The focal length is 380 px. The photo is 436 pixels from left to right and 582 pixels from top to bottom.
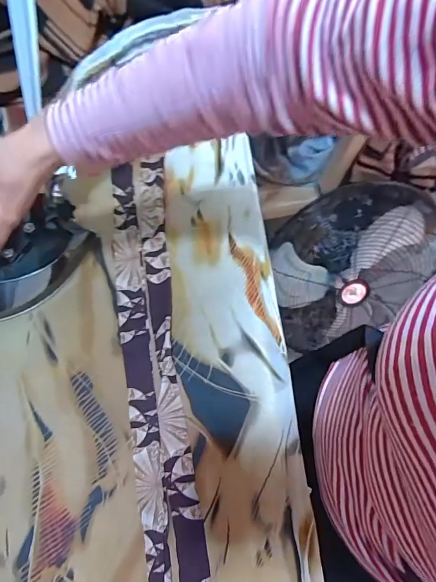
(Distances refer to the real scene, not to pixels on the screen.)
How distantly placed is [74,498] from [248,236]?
42.6cm

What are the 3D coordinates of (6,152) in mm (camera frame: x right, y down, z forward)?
(-201, -124, 372)

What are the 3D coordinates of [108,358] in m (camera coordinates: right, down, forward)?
(-0.141, 0.089, 0.464)

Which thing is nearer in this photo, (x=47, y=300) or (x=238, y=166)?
(x=47, y=300)

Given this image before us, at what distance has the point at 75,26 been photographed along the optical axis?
0.648m

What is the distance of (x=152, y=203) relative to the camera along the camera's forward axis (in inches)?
23.39

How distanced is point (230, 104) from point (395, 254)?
0.985 metres

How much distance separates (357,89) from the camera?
0.296 meters

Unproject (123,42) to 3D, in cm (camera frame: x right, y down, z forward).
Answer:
(-10.4, -24.0, 45.8)

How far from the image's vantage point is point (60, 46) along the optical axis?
655 mm

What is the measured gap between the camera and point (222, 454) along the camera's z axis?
41.9 cm

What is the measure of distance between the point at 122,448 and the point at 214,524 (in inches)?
5.45

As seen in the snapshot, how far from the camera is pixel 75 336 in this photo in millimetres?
475

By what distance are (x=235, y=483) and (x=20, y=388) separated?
0.291m

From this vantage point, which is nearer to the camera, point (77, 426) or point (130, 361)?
point (77, 426)

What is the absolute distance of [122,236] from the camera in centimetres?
56.3

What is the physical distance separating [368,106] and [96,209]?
0.386 m

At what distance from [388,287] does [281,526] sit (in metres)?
0.965

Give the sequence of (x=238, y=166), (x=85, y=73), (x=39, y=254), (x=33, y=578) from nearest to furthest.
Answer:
(x=33, y=578) → (x=85, y=73) → (x=39, y=254) → (x=238, y=166)

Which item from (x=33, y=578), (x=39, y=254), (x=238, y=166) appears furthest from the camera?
(x=238, y=166)

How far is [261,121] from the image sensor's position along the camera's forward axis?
14.73 inches

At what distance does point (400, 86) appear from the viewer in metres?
0.278
